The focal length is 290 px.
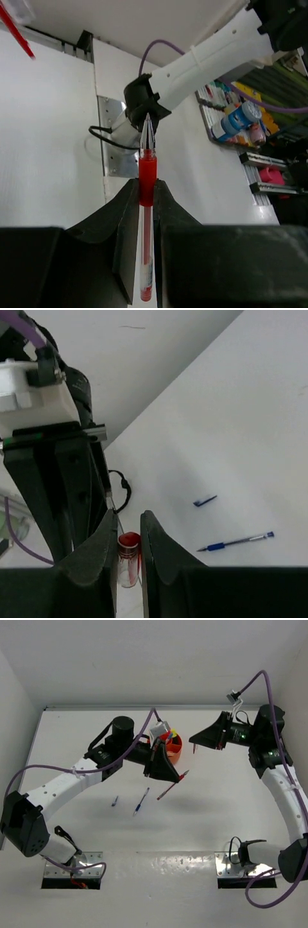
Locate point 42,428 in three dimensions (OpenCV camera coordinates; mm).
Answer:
(-80, -25, 206)

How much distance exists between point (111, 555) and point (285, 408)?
566 mm

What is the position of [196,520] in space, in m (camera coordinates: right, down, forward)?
(0.081, 0.111, 0.572)

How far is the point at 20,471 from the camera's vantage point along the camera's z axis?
0.652 feet

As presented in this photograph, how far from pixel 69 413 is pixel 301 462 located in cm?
42.5

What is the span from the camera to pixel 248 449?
1.901ft

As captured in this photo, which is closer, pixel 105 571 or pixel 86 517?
pixel 105 571

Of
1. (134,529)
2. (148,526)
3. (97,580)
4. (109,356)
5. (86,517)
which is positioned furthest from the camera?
(109,356)

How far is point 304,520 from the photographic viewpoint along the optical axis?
451mm

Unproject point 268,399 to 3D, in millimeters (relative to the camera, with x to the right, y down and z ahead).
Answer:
(231, -130, 609)

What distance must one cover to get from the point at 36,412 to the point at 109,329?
70.1 centimetres

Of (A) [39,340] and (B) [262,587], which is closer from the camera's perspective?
(B) [262,587]

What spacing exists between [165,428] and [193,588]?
746 millimetres

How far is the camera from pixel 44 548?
0.857 meters

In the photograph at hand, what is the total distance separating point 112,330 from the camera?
81.5 centimetres

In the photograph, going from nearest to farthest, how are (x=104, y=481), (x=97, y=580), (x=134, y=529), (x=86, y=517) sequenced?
(x=97, y=580), (x=86, y=517), (x=104, y=481), (x=134, y=529)

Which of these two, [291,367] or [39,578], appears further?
[291,367]

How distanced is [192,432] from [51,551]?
20.81 inches

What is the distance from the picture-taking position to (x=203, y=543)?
0.537 m

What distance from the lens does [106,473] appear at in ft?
0.864

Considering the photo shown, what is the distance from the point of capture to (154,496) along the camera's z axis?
67.6 centimetres

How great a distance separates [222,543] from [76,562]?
465mm

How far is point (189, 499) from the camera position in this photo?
608 millimetres
